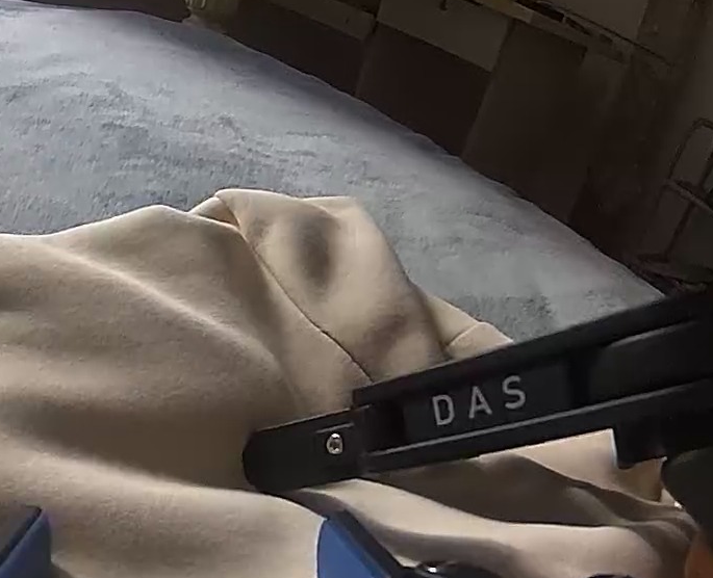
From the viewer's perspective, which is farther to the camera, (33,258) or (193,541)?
(33,258)

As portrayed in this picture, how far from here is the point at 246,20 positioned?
178.7 centimetres

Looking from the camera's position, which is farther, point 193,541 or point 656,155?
point 656,155

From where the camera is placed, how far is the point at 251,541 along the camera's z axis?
0.166 metres

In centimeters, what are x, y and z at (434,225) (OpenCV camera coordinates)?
(5.9, -4.8, 57.8)

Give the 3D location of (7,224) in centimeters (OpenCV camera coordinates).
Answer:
(-17.0, -3.4, 35.4)

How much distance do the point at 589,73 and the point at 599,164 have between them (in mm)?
196

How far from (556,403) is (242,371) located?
11.5 cm

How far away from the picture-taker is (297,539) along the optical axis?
17.2 cm

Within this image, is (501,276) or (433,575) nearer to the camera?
(433,575)

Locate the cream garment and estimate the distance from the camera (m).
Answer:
(94,387), 0.191 m

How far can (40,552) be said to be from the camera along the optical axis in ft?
0.402

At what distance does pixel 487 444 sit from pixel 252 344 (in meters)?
0.111

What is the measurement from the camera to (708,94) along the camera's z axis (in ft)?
4.839

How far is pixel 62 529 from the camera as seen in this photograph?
0.494 ft

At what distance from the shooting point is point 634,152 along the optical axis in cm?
152.4

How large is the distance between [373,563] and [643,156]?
155.7 centimetres

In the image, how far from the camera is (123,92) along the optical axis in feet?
2.002
